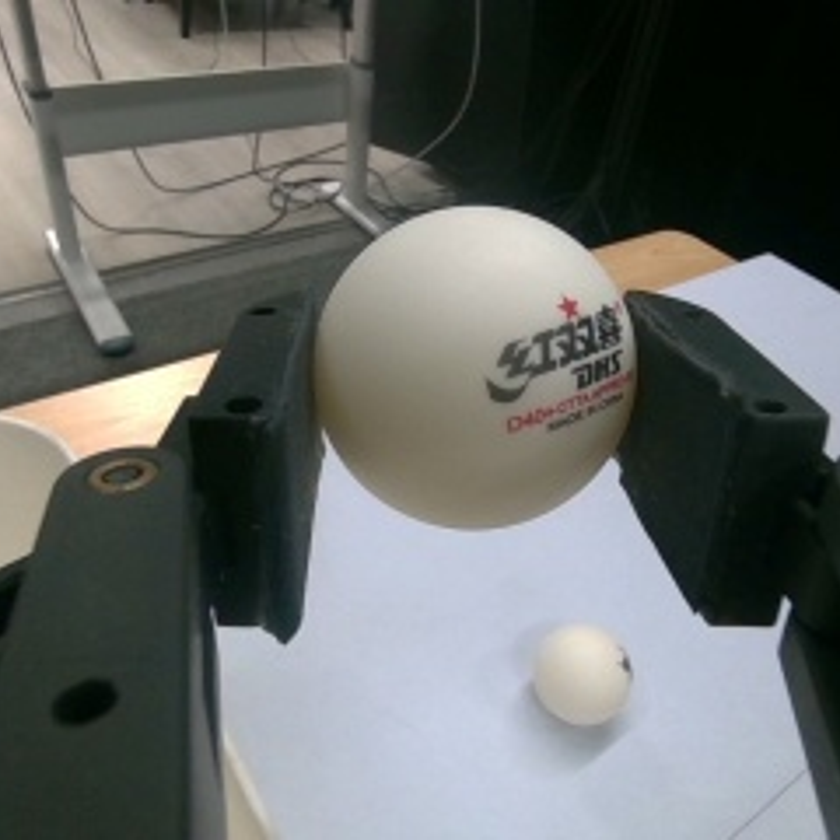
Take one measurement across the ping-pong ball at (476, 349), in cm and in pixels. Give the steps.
Physical size ≈ 4.5 cm
Edge pixels: (476, 208), (476, 530)
Apparent size = 530 − 208 = 322 px
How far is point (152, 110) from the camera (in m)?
1.650
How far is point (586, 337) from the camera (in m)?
0.100
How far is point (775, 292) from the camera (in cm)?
62.7
